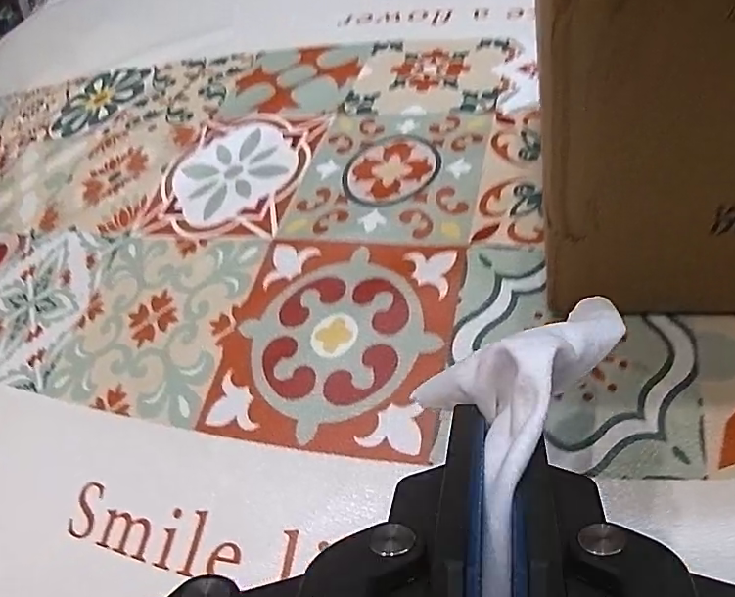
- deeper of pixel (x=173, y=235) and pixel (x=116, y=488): pixel (x=173, y=235)
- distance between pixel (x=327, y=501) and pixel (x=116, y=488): 0.089m
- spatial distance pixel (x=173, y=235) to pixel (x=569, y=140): 0.219m
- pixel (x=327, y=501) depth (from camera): 0.196m
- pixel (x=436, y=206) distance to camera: 0.274m
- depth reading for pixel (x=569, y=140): 0.154m
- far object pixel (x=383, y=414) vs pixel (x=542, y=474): pixel (x=383, y=414)
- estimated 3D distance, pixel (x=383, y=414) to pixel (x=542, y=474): 0.125m
